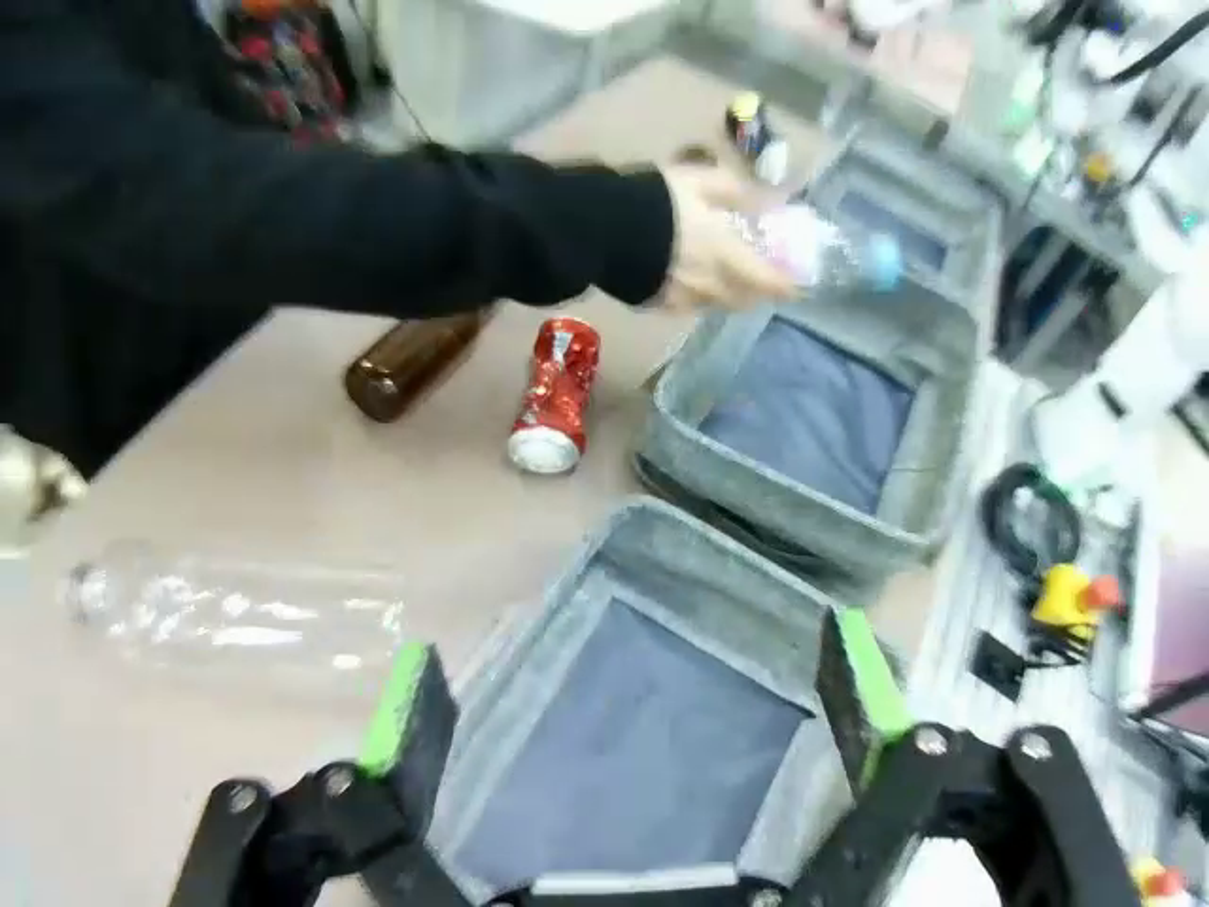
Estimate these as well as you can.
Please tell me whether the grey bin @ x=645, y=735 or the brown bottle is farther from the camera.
the brown bottle

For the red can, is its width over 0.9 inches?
yes

